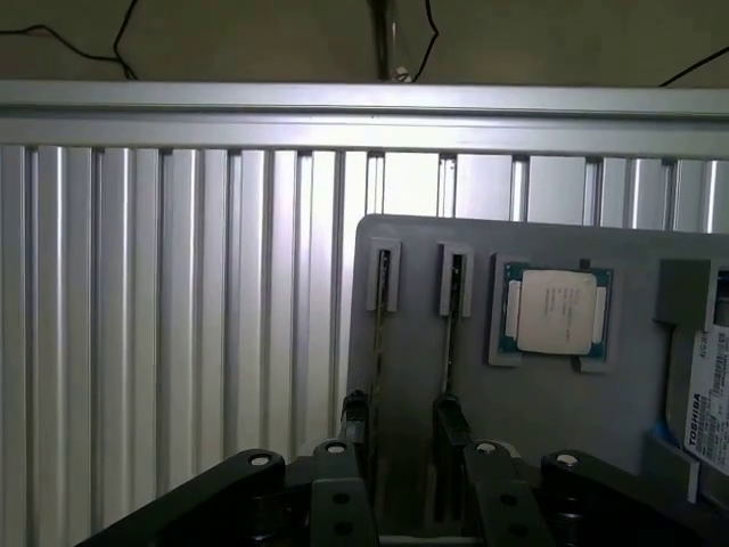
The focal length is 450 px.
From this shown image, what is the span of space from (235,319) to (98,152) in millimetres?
126

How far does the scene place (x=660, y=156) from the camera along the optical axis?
239 millimetres

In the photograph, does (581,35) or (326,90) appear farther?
(581,35)

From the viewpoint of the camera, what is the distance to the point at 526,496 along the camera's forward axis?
0.08m

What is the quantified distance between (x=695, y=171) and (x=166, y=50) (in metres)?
1.19

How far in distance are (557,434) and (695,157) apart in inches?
6.55

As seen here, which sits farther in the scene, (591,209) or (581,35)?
(581,35)

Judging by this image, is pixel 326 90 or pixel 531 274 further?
pixel 326 90

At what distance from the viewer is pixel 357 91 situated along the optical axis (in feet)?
0.80

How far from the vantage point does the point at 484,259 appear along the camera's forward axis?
23.6 centimetres

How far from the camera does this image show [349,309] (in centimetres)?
25.0

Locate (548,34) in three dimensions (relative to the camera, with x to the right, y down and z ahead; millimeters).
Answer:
(441, -582, 1059)

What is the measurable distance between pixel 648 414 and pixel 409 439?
127 mm

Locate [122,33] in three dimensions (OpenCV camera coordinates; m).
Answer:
(-0.598, -0.608, 1.099)

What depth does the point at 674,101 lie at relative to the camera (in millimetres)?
236

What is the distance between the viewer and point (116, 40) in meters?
1.10

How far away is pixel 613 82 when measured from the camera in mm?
1051

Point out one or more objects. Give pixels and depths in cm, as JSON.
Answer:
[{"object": "ram", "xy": [378, 341], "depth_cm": 23.6}]
